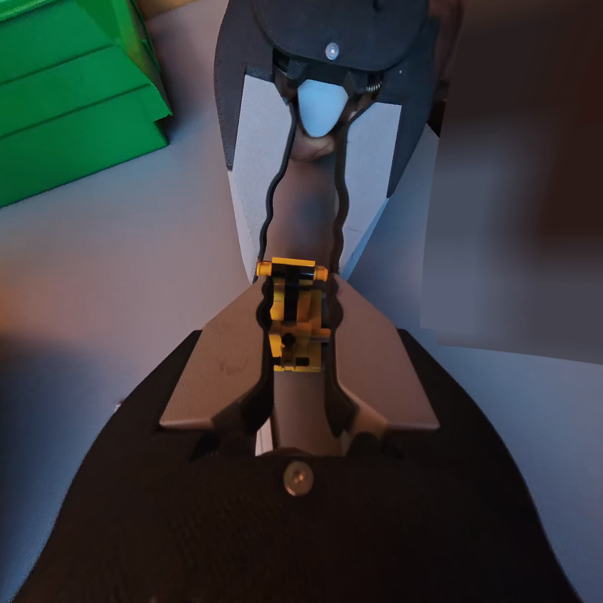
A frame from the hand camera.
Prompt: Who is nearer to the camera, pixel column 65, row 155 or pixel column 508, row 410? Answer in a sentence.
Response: Pixel column 508, row 410 is in front.

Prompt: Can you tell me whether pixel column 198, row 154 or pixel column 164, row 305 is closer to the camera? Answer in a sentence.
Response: That would be pixel column 164, row 305.

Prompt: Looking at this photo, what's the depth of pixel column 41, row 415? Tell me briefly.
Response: Somewhere near 171 mm.

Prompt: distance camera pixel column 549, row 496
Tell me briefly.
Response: 135 mm or so.

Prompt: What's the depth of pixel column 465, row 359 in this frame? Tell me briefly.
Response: 159 mm.

